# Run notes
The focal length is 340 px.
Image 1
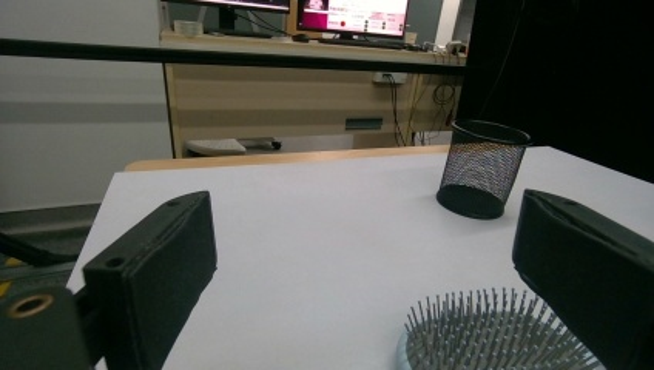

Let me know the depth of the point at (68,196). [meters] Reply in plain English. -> The point at (68,196) has a depth from the camera of 1.33 m.
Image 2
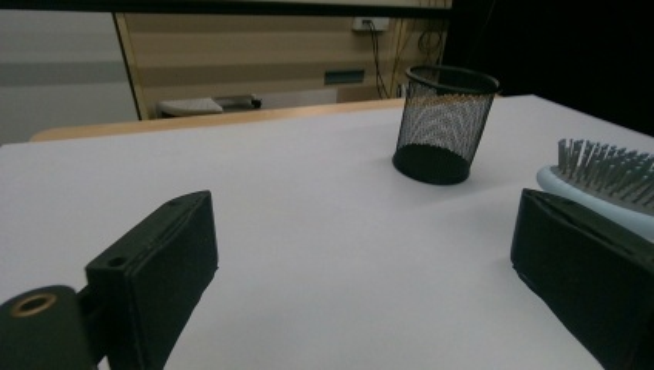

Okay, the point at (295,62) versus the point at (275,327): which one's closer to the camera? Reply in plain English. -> Between the point at (295,62) and the point at (275,327), the one closer to the camera is the point at (275,327).
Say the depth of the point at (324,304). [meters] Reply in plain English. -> The distance from the camera to the point at (324,304) is 0.21 m.
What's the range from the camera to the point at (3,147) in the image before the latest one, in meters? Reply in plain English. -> The camera sees the point at (3,147) in the image before the latest one at a depth of 1.18 m.
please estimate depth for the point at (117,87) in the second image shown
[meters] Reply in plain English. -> From the lens, the point at (117,87) in the second image shown is about 1.23 m away.
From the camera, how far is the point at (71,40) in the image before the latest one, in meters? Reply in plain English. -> Measured from the camera, the point at (71,40) in the image before the latest one is 1.13 m away.
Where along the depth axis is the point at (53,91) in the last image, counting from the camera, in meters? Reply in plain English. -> From the look of it, the point at (53,91) in the last image is 1.16 m from the camera.
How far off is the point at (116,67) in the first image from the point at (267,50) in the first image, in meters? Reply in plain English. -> The distance of the point at (267,50) in the first image from the point at (116,67) in the first image is about 0.56 m.
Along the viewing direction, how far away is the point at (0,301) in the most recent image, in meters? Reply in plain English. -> Looking through the camera, the point at (0,301) in the most recent image is about 0.19 m away.
